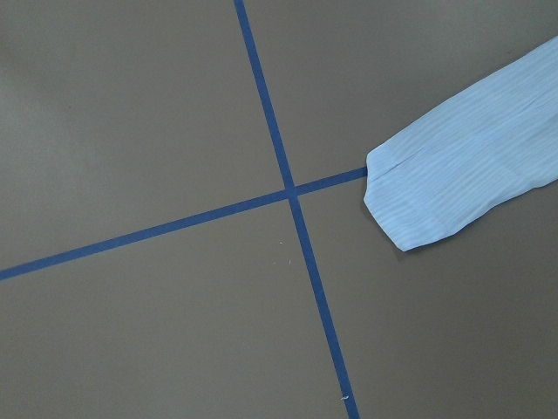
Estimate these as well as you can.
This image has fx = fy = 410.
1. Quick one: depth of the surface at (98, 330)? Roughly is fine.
approx. 0.41 m
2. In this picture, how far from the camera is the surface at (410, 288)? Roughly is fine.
approx. 0.40 m
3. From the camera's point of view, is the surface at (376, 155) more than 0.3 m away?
yes
